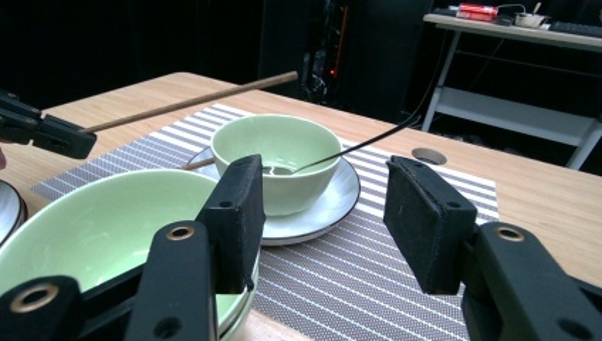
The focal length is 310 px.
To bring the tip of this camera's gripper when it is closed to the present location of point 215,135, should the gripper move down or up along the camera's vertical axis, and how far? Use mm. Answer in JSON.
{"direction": "up", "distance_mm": 39}

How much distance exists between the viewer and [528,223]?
0.33 m

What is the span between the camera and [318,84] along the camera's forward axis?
1906 mm

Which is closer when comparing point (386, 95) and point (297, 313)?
point (297, 313)

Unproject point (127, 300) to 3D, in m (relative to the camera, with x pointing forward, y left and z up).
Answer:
(0.063, 0.036, -0.027)

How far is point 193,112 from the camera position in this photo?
507 millimetres

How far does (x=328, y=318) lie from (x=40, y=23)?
1183 mm

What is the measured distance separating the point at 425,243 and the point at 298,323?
0.551 ft

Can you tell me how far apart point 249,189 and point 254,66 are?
1.52 m

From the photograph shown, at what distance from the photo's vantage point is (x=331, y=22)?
1.90 metres

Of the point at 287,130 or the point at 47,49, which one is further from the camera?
the point at 47,49

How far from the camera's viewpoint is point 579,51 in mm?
1483

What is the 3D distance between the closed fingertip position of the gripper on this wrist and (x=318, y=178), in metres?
0.14

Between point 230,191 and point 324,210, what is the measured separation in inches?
9.16

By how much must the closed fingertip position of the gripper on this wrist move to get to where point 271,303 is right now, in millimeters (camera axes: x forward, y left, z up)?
(116, 30, -92)

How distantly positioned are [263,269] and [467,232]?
0.20 meters

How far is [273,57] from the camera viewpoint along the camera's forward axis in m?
1.58

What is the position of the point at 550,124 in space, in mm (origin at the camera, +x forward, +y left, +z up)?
(1542, -1262, 233)

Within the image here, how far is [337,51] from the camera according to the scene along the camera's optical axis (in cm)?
197.2

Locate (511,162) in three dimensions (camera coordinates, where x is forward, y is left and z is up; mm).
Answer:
(452, -312, 12)

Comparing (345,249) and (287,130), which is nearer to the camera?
(345,249)

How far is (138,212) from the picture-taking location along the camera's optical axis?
0.655 feet

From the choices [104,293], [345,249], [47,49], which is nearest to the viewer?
[104,293]

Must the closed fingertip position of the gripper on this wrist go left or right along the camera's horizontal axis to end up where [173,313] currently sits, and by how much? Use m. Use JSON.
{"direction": "left", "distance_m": 0.029}

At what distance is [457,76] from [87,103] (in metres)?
1.87

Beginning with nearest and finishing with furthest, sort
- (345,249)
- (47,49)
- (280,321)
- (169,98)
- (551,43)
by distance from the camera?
(280,321) < (345,249) < (169,98) < (47,49) < (551,43)

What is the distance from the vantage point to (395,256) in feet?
0.91
